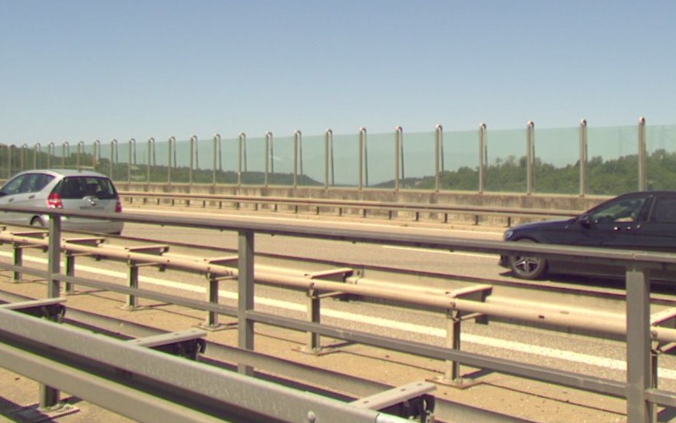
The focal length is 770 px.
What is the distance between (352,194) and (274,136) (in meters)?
5.93

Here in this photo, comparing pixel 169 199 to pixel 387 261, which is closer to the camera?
pixel 169 199

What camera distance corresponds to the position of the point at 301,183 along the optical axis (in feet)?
113

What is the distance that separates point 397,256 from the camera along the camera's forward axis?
16216 millimetres

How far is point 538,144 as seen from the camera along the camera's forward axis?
2594 cm

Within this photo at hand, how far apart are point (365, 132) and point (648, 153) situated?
11799 millimetres

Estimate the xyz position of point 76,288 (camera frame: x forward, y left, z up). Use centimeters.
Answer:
(969, 321, -90)

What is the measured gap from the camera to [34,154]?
52422mm

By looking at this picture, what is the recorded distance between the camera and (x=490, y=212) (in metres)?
26.0

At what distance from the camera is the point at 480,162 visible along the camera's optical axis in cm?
2743

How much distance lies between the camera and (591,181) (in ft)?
80.8

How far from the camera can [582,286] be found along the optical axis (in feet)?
37.7

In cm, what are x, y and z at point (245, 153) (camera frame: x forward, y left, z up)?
(3736, 445, 280)

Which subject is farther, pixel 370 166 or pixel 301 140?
pixel 301 140

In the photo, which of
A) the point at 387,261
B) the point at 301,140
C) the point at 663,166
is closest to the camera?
the point at 387,261

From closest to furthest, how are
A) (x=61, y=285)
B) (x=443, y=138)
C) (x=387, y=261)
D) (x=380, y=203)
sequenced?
(x=61, y=285), (x=387, y=261), (x=443, y=138), (x=380, y=203)

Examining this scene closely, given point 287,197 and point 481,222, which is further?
point 287,197

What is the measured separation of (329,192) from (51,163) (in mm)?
26009

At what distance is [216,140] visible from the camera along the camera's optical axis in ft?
125

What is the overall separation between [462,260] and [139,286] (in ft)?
23.3

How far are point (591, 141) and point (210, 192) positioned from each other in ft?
50.7

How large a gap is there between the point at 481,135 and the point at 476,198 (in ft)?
7.32

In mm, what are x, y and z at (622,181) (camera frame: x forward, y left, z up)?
(24144, -9149, 927)
